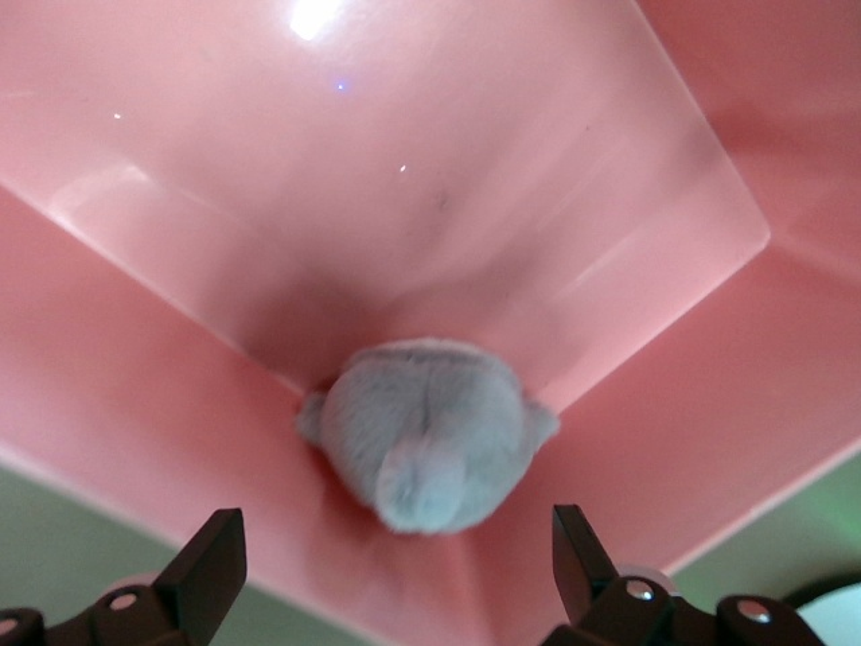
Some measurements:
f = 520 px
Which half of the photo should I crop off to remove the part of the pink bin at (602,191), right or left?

right

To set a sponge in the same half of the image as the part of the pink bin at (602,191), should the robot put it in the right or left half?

right

